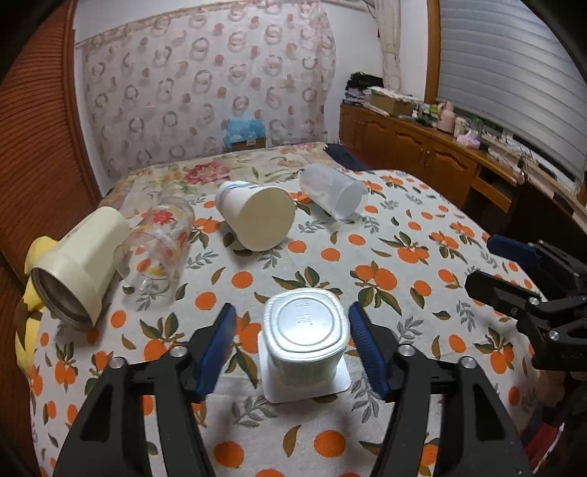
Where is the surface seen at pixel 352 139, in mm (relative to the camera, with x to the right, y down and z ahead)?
(583, -1094, 1998)

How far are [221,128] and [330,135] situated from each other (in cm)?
111.6

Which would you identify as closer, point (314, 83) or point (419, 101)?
point (419, 101)

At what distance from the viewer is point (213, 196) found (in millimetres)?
341

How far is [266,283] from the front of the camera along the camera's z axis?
214 millimetres

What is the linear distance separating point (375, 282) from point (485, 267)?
7.10 inches

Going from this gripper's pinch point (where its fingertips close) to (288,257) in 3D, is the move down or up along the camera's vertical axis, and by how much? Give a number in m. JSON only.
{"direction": "up", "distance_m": 0.027}

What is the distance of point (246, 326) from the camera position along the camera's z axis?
17.8cm

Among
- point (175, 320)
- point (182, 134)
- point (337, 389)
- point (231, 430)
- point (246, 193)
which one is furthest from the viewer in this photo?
point (182, 134)

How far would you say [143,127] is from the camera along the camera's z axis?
1.458m

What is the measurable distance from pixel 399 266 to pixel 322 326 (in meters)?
0.153

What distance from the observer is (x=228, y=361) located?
0.154 metres

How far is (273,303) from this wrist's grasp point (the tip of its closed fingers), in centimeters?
1.3

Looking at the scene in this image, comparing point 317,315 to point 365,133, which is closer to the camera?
point 317,315

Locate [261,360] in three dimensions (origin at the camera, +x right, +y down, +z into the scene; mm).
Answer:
(-24, 83, 155)

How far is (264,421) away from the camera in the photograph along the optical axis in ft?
0.394

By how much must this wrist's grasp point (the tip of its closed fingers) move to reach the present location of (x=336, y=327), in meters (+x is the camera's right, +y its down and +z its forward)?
(0.023, 0.006, -0.017)

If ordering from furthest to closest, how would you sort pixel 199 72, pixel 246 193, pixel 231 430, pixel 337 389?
pixel 199 72 > pixel 246 193 > pixel 337 389 > pixel 231 430

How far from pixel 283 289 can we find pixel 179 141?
2068mm

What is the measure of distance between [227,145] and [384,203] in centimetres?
178.5

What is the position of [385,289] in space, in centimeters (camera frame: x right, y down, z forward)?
(9.0, 3.9, 20.6)

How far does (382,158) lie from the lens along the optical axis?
1640 mm

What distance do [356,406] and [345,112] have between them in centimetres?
240.3

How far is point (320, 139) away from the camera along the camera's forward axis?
6.722ft

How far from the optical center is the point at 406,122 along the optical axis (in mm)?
1315

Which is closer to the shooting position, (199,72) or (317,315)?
(317,315)

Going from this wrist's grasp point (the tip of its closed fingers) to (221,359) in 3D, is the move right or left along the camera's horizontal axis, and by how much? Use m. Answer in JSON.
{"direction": "left", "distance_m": 0.032}
